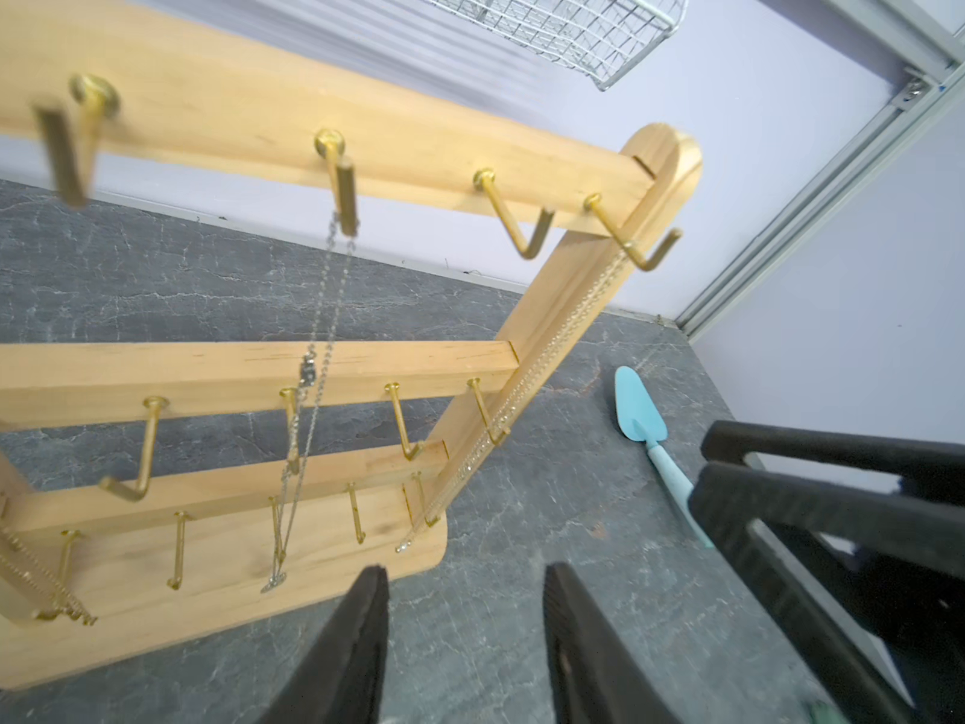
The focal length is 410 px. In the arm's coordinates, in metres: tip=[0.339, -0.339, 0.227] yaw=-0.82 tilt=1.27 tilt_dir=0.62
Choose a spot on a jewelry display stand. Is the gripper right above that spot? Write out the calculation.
Jewelry display stand: at (188, 368)
Where the gripper would land: (319, 704)
Offset right in the picture: about -0.083 m
Offset up in the picture: about 0.060 m
Picture right, in the arm's axes = (cos(yaw), sin(yaw)) = (cos(-0.82), sin(-0.82)) = (0.682, -0.731)
Picture up, in the arm's axes = (-sin(yaw), cos(yaw)) = (0.731, 0.682)
Move = offset right * picture right + offset up * picture up = -0.083 * (0.682, -0.731) + 0.060 * (0.731, 0.682) = (-0.013, 0.102) m
Target = tip + move = (0.339, -0.339) + (-0.013, 0.102) = (0.326, -0.237) m
Length of the move = sqrt((-0.013)^2 + 0.102^2) = 0.103 m
Lined up (within 0.02 m)? 0.103 >= 0.02, so no
